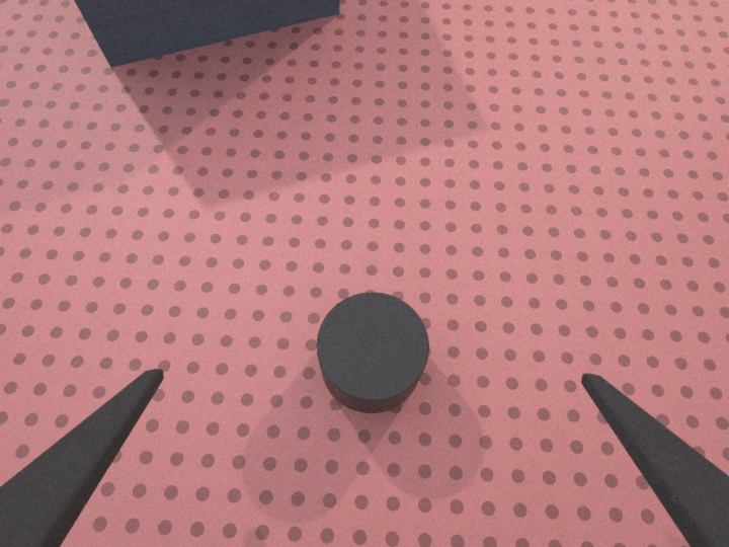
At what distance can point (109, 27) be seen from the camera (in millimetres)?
204

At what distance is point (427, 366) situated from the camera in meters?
0.172

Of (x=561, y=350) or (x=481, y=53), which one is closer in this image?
(x=561, y=350)

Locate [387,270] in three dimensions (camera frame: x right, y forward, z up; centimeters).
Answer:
(0.8, 18.5, 0.1)

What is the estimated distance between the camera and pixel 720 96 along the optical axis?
0.218 meters

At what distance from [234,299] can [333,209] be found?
4.7cm

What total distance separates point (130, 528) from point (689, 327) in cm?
18.2

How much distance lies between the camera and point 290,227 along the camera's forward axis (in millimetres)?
191

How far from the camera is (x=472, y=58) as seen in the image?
0.224 m

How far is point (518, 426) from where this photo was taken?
0.165m

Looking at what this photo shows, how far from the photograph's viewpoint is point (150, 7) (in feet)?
0.663

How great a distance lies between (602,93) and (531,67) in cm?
3.0

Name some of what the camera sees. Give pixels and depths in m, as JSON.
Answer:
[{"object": "cylinder", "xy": [372, 352], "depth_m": 0.152}]

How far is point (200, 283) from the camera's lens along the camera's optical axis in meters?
0.182

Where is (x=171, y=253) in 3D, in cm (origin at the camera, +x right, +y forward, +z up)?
(-6.6, 18.6, 0.7)

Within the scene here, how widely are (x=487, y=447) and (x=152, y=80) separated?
185mm

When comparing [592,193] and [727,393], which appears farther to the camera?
[592,193]

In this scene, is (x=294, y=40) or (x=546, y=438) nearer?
(x=546, y=438)
